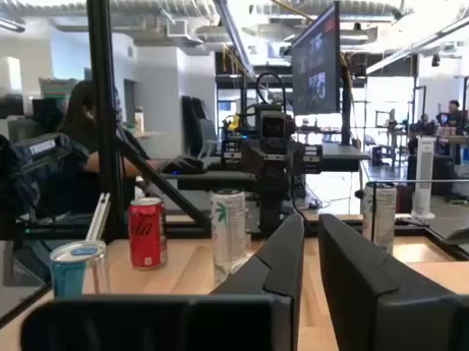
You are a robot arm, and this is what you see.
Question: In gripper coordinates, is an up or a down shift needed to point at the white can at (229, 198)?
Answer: Down

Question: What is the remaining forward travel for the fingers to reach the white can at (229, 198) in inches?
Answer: 15 in

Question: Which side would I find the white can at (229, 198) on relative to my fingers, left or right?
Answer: Left

